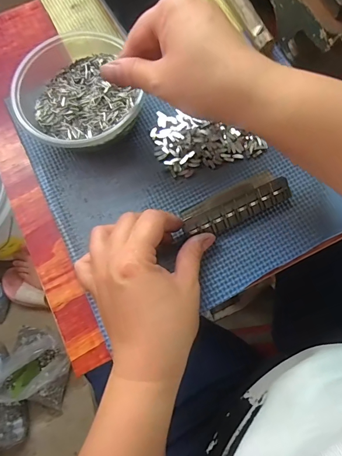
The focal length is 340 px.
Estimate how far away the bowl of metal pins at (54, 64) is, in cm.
31.7
